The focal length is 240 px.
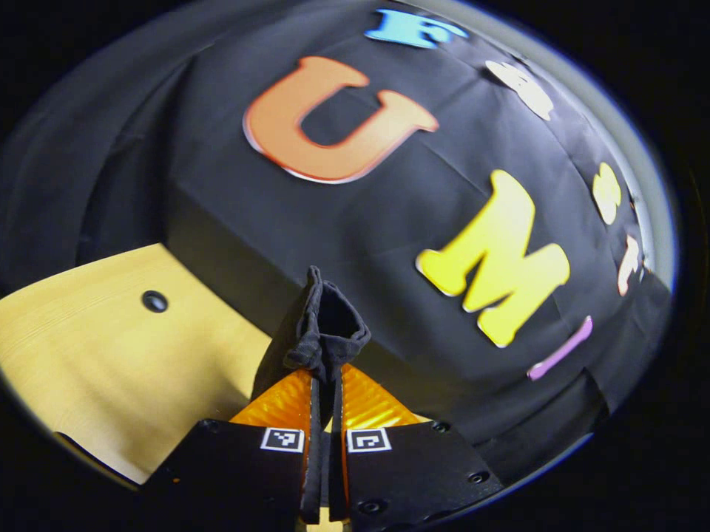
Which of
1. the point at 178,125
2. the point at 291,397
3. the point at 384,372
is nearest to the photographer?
the point at 291,397

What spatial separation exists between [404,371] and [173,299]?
48.9cm

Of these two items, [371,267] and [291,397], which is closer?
[291,397]

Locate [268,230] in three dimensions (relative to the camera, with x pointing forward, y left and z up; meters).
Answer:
(0.352, 0.136, 0.065)

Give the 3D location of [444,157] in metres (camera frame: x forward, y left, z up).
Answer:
(0.338, -0.154, 0.206)

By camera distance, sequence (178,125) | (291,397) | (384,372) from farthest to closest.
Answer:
1. (384,372)
2. (178,125)
3. (291,397)

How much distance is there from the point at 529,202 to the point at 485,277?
19.4 cm

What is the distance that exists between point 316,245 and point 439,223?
20.2 cm

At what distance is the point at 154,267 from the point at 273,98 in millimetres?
427

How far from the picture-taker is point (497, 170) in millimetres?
339

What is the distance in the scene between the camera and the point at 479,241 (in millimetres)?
369

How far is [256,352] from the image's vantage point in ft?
1.286

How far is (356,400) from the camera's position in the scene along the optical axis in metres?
0.092

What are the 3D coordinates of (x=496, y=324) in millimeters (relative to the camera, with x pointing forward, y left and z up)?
(419, -300, -134)

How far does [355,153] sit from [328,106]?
114 mm

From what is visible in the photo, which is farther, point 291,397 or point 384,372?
point 384,372

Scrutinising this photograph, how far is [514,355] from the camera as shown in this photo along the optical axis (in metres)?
0.443

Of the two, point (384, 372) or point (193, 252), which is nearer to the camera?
point (193, 252)

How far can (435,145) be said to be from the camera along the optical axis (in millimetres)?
333

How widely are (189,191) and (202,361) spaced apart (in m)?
0.330

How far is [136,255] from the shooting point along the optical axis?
0.321 m

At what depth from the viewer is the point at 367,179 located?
0.343m

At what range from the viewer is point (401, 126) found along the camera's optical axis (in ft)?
1.062
